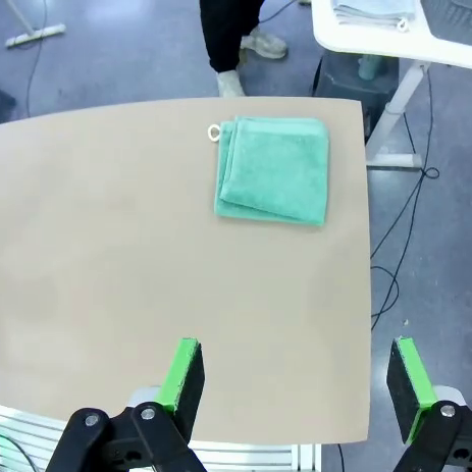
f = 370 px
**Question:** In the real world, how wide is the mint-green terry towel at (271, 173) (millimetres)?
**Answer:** 183 mm

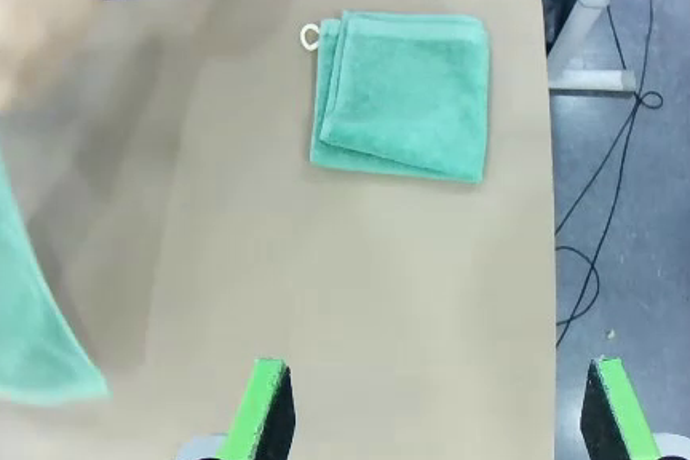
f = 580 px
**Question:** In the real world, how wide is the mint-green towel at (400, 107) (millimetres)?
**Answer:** 182 mm

